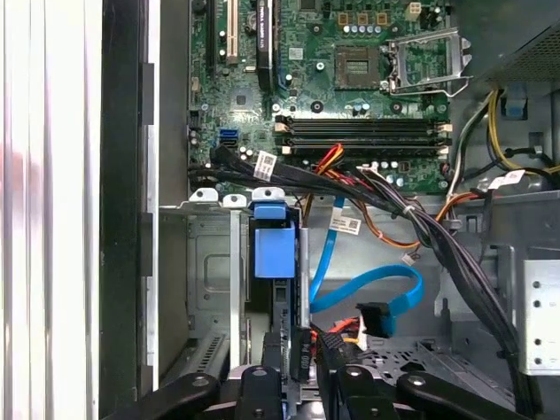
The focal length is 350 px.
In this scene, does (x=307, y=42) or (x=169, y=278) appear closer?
(x=169, y=278)

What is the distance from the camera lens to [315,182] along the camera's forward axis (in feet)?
0.855

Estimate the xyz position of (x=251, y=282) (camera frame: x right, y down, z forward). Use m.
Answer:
(-0.016, 0.039, 0.191)

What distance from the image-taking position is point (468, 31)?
31.5 cm

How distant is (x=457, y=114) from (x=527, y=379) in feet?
0.789

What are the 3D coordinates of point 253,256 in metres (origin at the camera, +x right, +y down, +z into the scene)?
(-0.014, 0.025, 0.191)

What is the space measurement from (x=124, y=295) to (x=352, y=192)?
17.1 cm

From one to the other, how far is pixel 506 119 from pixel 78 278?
1.479 feet

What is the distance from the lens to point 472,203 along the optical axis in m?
0.284

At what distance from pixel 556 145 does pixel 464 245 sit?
15.4cm

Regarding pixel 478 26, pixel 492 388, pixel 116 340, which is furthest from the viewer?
pixel 478 26

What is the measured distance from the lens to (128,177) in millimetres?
170

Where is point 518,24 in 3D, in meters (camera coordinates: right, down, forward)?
(0.170, -0.132, 0.250)

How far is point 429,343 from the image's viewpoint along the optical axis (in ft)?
1.105

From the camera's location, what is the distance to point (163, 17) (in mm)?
243

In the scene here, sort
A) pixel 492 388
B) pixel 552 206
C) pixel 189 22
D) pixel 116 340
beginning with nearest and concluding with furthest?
pixel 116 340
pixel 552 206
pixel 492 388
pixel 189 22

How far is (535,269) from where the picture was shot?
184mm

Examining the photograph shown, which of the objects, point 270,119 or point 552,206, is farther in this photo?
point 270,119

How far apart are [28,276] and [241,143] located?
250mm

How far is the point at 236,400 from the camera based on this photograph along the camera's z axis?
105 millimetres

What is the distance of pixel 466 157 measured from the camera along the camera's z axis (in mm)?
342

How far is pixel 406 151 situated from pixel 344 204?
73 mm

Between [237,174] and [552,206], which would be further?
[237,174]
